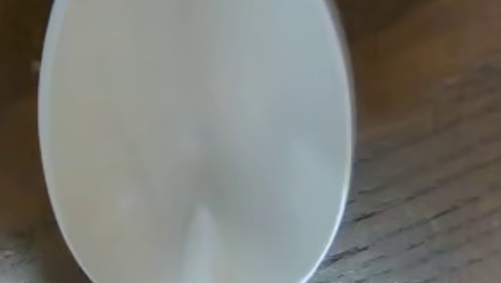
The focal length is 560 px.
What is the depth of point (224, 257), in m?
0.082
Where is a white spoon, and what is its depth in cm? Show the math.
Pixel: (198, 161)
Edge pixels: (43, 164), (352, 164)
Size in pixels = 352 - 43 = 309 px
Real size ~ 4.3 cm
Depth = focal length * real size / size in pixels = 560 * 4.3 / 309 = 7.8 cm
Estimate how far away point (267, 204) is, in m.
0.079
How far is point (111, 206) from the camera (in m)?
0.080
